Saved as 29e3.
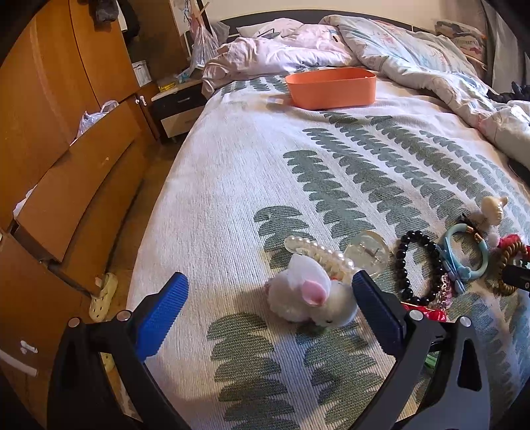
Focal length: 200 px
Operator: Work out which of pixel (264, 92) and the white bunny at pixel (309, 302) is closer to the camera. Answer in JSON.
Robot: {"result": "white bunny at pixel (309, 302)"}
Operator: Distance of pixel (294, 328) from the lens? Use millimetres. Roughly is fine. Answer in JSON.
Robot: {"result_mm": 125}
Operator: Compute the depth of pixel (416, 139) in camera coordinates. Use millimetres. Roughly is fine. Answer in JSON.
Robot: {"result_mm": 244}
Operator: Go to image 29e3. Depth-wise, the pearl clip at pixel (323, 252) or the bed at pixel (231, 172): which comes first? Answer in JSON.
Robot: {"result": "pearl clip"}
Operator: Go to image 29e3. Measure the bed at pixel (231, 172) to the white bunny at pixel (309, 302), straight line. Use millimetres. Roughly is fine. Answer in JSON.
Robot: {"result_mm": 198}
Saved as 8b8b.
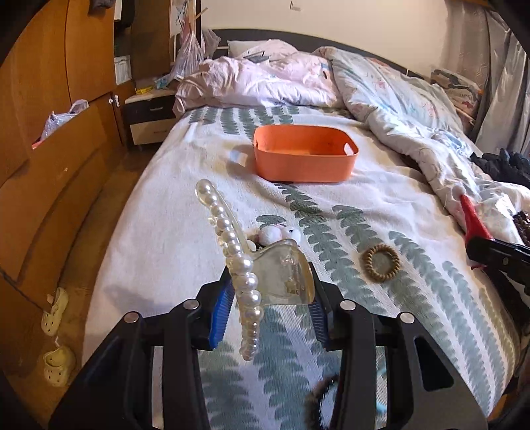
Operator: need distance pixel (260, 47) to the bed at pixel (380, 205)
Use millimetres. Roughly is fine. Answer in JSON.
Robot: {"result_mm": 1088}
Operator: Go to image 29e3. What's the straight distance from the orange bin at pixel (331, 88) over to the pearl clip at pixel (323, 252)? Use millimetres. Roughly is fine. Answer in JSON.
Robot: {"result_mm": 349}
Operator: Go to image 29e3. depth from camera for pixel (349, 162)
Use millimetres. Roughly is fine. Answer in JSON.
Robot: {"result_mm": 242}
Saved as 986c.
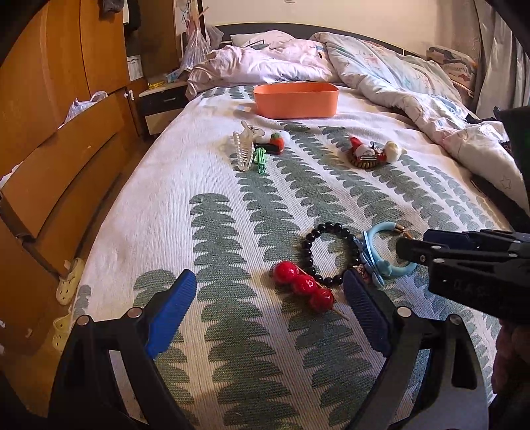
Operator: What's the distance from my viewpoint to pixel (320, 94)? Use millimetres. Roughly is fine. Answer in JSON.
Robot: {"result_mm": 375}
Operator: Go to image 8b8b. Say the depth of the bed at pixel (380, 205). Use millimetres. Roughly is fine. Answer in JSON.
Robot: {"result_mm": 329}
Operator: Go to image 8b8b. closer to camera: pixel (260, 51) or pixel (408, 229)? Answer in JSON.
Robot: {"result": "pixel (408, 229)"}
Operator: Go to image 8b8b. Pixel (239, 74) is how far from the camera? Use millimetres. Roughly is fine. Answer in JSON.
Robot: {"result_mm": 639}
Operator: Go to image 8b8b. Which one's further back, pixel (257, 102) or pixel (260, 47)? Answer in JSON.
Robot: {"result": "pixel (260, 47)"}
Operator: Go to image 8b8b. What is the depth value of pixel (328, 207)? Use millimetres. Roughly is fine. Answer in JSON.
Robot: {"result_mm": 316}
